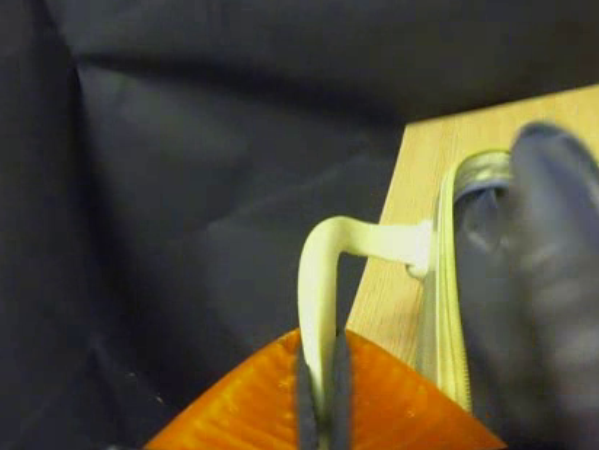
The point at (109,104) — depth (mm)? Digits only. 601
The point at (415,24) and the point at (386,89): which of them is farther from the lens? point at (386,89)
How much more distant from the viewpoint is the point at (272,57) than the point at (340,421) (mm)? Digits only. 480
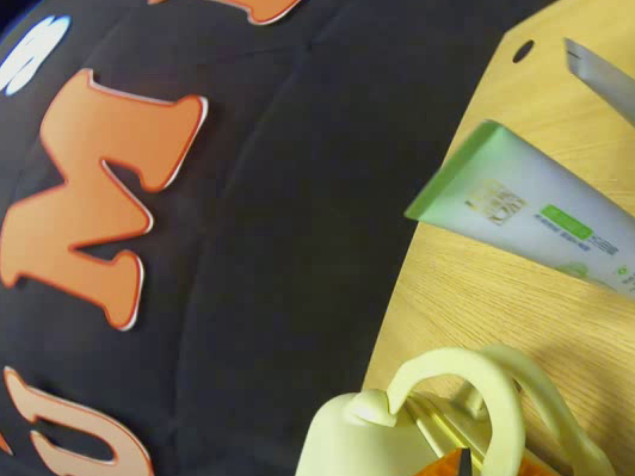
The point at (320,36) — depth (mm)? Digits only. 554
